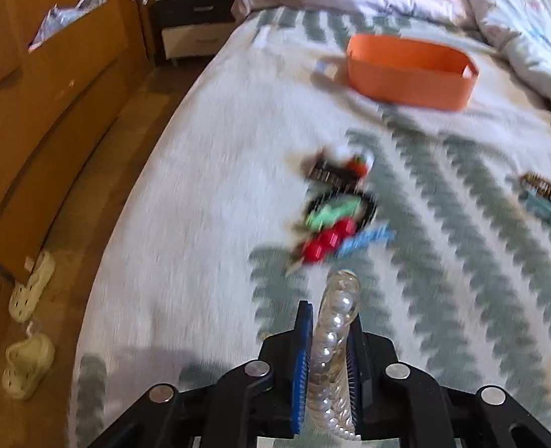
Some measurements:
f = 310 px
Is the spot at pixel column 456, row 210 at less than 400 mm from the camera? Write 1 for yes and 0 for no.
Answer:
1
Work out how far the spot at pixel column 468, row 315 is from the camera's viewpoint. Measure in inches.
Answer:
9
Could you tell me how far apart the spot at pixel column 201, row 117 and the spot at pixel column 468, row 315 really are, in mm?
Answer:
395
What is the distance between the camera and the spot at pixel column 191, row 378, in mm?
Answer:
201
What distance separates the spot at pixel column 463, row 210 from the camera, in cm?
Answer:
29
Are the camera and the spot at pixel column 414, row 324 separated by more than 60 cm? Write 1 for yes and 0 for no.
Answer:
0
